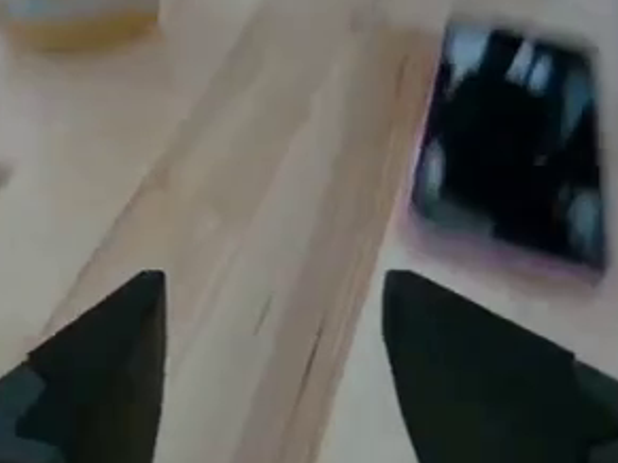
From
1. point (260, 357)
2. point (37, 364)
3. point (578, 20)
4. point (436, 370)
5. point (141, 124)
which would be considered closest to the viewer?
point (37, 364)

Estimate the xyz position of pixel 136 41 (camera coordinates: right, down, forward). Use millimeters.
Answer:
(-86, -95, 328)

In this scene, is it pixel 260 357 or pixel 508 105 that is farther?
pixel 508 105

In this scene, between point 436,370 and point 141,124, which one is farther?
point 141,124

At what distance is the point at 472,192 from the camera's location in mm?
288

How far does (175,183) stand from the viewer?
0.893 feet

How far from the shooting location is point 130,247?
0.248m

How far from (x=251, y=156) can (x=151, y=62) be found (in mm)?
77

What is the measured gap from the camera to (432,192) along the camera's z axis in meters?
0.284

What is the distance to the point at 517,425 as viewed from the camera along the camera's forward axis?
74 mm

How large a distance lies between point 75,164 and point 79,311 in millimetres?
70

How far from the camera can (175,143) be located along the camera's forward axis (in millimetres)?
287

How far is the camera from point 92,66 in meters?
0.310

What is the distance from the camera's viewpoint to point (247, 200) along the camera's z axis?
0.894ft

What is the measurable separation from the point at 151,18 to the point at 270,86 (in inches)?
2.77

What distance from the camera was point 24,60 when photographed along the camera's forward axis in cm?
30.6

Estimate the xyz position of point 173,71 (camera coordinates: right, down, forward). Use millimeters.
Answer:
(-65, -76, 317)

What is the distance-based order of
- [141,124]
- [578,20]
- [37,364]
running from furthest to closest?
1. [578,20]
2. [141,124]
3. [37,364]

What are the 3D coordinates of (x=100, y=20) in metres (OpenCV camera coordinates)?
(-0.097, -0.098, 0.304)

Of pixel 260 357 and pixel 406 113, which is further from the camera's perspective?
pixel 406 113

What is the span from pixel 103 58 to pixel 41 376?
0.905 ft

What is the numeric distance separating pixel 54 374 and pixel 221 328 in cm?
16.6
